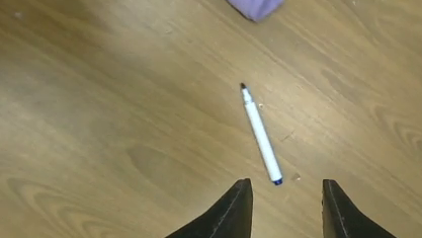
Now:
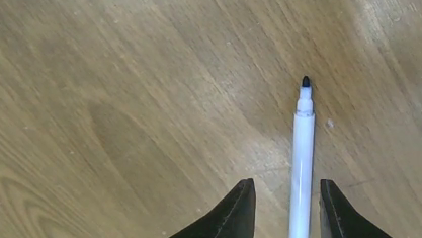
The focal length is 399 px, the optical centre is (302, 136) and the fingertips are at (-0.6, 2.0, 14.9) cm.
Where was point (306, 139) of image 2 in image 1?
[256, 116]
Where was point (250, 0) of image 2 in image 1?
[197, 58]
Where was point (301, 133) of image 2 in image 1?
[252, 113]
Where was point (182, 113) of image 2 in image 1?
[181, 133]
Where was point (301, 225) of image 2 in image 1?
[273, 165]
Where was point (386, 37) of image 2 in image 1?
[269, 50]
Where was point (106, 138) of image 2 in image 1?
[141, 166]
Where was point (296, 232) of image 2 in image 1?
[271, 171]
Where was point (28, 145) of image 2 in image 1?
[95, 192]
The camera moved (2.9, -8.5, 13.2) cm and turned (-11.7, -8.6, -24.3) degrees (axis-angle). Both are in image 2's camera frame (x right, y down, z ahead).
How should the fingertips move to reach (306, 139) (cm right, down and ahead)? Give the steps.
Same point in image 1: (256, 116)
Lens distortion: small
Corrected for the turn = (256, 116) rotated by (11.7, 8.6, 24.3) degrees = (344, 30)
Parallax in y = 30 - 139 = -109 px
Pixels from centre = 30 - 136 = -106 px
Depth = (focal length * move down - pixels from centre * move ahead) / parallax = (399 * (-8.5) - (-106) * 13.2) / (-109) = (-3391.5 - (-1399.2)) / (-109) = -1992.3 / (-109) = 18.3 cm
Right of the camera = (x - centre x) * depth / focal length = (306 - 302) * 18.3 / 399 = 0.2 cm
Down from the camera = (y - centre y) * depth / focal length = (139 - 136) * 18.3 / 399 = 0.1 cm
From the fingertips = (right, down, depth) - fingertips = (0.2, 0.1, 18.3) - (-0.6, 2.0, 14.9) = (0.8, -1.9, 3.4) cm
Is that point where the fingertips would close? no
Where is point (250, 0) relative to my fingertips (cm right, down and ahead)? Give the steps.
Same point in image 1: (197, 58)
Lens distortion: small
Corrected for the turn = (197, 58) rotated by (11.7, 8.6, 24.3) degrees = (313, -53)
Parallax in x = 313 - 250 = 63 px
Pixels from centre = 313 - 302 = 11 px
Depth = (focal length * move right - pixels from centre * move ahead) / parallax = (399 * 2.9 - 11 * 13.2) / 63 = (1157.1 - 145.2) / 63 = 1011.9 / 63 = 16.1 cm
Right of the camera = (x - centre x) * depth / focal length = (250 - 302) * 16.1 / 399 = -2.1 cm
Down from the camera = (y - centre y) * depth / focal length = (0 - 136) * 16.1 / 399 = -5.5 cm
From the fingertips = (right, down, depth) - fingertips = (-2.1, -5.5, 16.1) - (-0.6, 2.0, 14.9) = (-1.5, -7.5, 1.2) cm
Is that point where the fingertips would close? no
